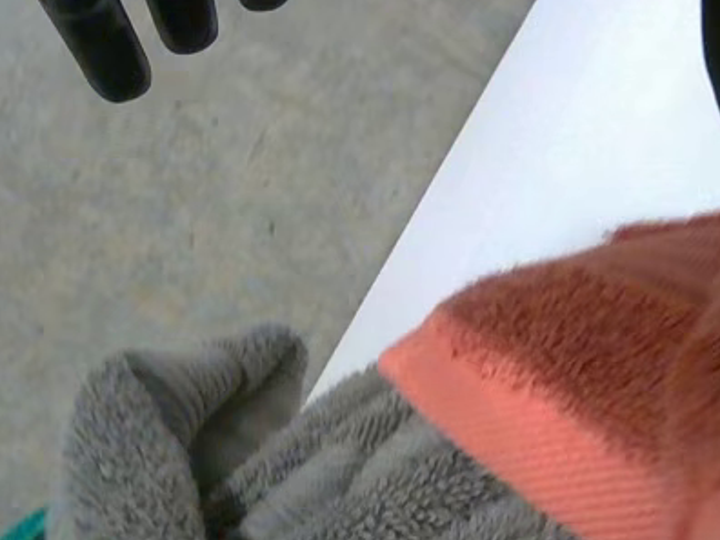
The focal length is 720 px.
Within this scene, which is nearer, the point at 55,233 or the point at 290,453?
the point at 290,453

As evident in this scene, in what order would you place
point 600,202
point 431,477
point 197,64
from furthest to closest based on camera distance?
point 197,64 → point 600,202 → point 431,477

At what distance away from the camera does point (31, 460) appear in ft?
1.951

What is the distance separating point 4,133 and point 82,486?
44.9 centimetres

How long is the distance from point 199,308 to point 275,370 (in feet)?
1.134

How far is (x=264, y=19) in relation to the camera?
1.852 feet

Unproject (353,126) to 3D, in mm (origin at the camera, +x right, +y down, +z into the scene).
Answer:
(-5, -120, 595)

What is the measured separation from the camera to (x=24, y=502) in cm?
60.0

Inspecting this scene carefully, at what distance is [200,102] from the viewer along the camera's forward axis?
56.7 cm

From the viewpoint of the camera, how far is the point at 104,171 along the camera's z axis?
1.846 feet

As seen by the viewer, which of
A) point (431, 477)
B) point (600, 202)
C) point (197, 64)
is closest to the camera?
point (431, 477)

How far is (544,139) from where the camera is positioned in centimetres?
43.8

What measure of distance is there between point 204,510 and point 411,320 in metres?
0.341

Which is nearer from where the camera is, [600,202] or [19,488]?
[600,202]

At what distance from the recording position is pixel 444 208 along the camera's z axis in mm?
550

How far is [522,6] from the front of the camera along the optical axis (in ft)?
1.983

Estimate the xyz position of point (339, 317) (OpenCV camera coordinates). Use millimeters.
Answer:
(-17, 41, 623)

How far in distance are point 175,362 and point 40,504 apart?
0.458 meters

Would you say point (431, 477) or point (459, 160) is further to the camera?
point (459, 160)

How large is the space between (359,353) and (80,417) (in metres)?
0.377

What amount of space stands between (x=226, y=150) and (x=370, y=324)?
18.2 centimetres

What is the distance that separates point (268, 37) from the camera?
56.8cm

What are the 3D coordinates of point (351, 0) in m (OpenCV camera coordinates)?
(-0.006, -0.219, 0.576)
